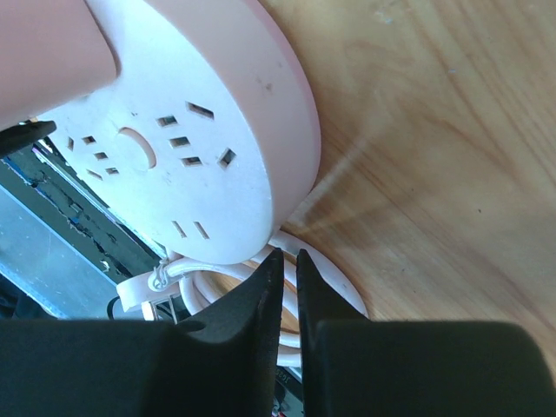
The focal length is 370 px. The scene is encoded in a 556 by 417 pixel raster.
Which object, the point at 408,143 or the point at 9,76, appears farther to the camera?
the point at 408,143

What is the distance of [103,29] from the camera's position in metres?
0.09

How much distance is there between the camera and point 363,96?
98 millimetres

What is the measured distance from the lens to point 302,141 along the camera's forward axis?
0.10 m

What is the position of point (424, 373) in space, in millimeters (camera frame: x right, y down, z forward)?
(12, 14, 30)

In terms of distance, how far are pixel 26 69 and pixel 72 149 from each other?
0.07 meters

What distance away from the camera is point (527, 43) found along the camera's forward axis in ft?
0.23

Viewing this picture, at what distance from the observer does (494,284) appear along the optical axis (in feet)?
0.38

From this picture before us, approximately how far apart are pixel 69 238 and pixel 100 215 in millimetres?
77

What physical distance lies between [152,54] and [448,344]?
0.09 meters

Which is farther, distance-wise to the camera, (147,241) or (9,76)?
(147,241)

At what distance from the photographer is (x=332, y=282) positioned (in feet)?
0.49

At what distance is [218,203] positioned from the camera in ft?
0.37

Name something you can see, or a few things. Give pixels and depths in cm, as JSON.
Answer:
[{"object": "close plug", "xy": [19, 61], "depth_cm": 7.8}]

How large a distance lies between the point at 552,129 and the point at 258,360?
0.279 ft

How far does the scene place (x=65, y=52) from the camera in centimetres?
8.5

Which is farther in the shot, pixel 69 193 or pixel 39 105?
pixel 69 193

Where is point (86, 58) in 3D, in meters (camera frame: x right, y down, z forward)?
(-0.044, -0.034, 0.089)
